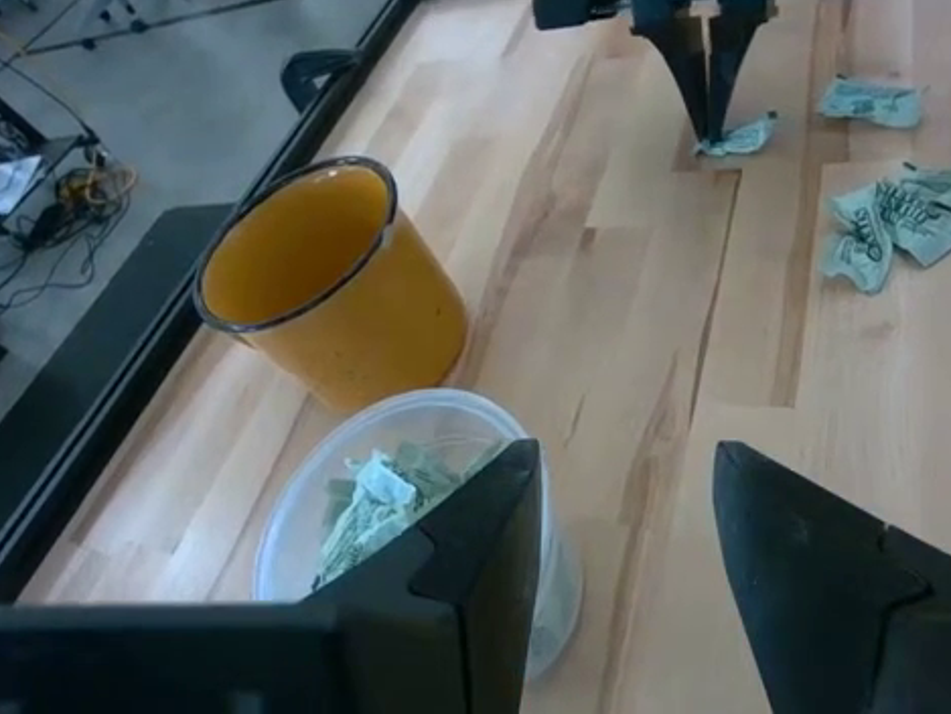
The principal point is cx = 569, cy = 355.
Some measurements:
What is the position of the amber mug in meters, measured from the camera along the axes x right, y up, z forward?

(-0.098, 0.014, 0.302)

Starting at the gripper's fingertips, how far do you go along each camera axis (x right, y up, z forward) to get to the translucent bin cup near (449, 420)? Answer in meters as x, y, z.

(-0.053, -0.005, 0.127)

